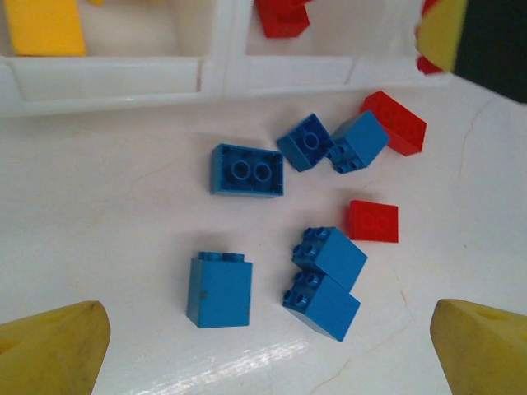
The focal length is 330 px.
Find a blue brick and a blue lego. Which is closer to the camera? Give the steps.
Blue brick: at (315, 299), depth ≈ 21.9 cm
Blue lego: at (308, 143), depth ≈ 25.3 cm
Depths: 21.9 < 25.3
Closer to the camera: blue brick
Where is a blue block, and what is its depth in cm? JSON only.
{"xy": [218, 304], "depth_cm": 19.0}
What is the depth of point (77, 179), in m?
0.192
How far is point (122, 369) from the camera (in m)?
0.191
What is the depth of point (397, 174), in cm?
31.3
